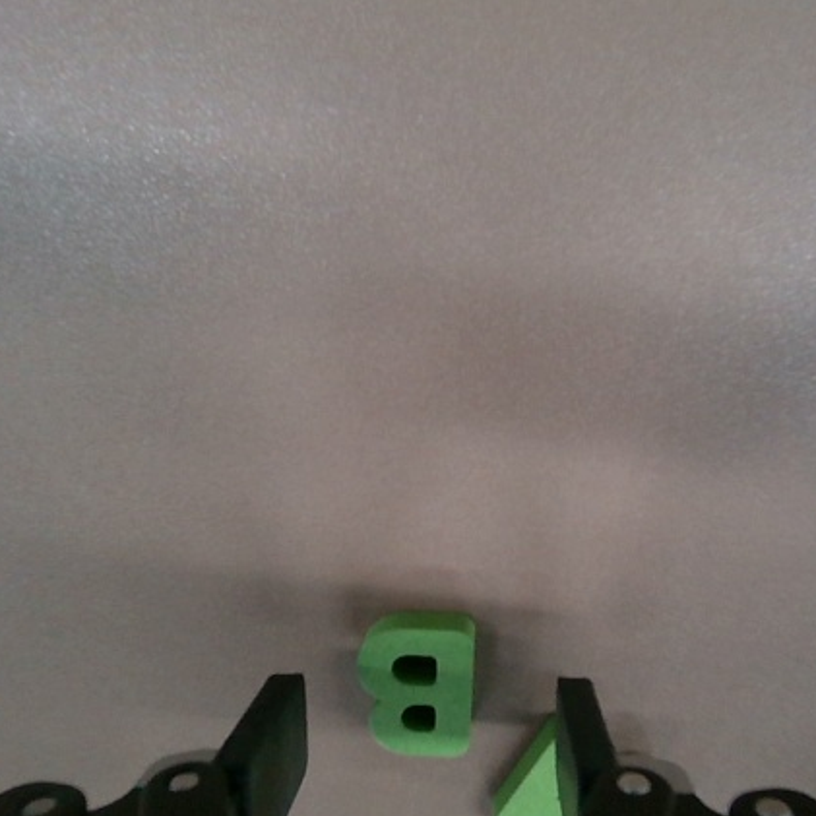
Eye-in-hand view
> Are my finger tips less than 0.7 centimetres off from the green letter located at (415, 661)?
No.
